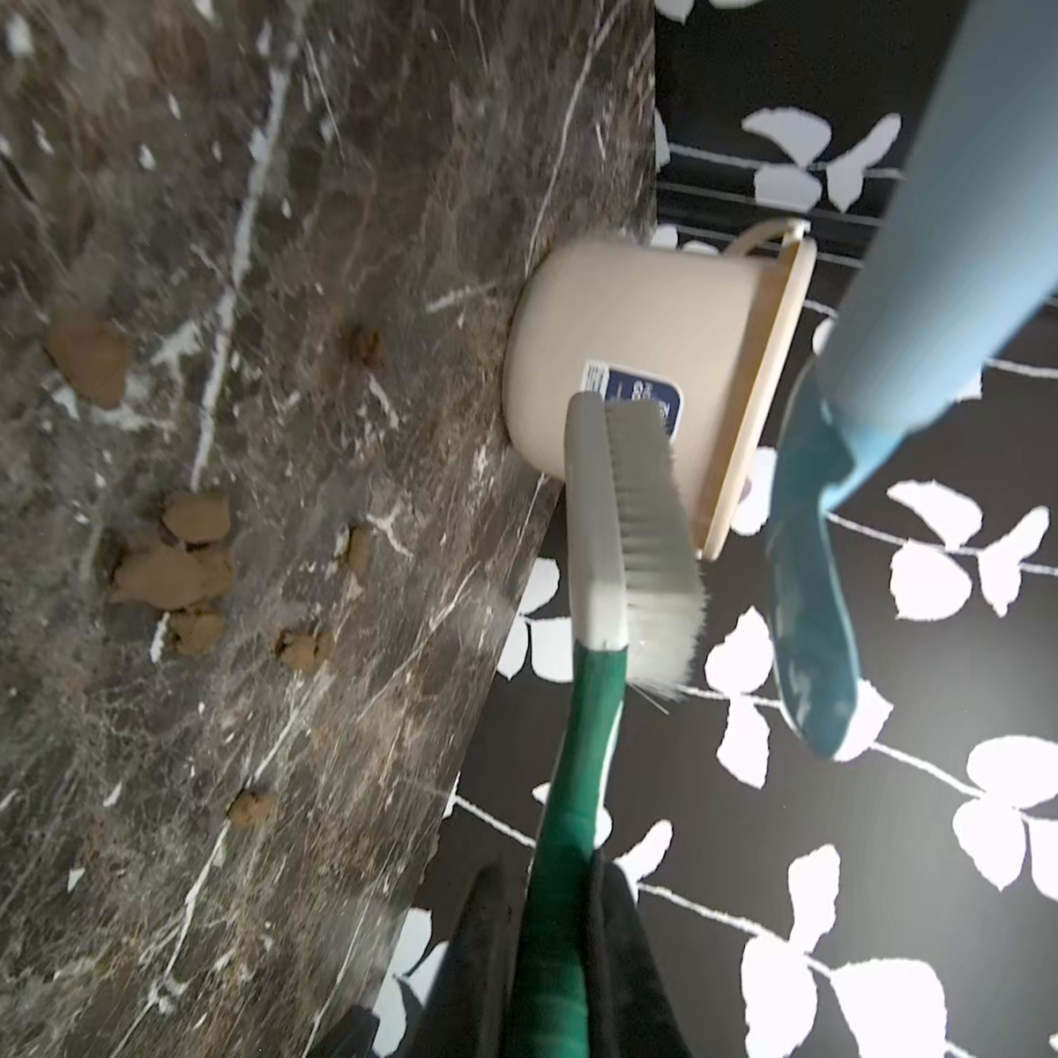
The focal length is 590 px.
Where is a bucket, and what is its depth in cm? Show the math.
Pixel: (637, 321)
Edge pixels: (516, 314), (772, 396)
Span in pixels = √((772 - 516)² + (396 - 314)²) = 269 px
Physical span ≈ 17.8 cm
Distance = focal length × physical span / span in pixels = 590 × 17.8 / 269 = 39.0 cm
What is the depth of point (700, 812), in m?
0.622
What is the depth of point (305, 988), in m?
0.434
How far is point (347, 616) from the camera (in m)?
0.336
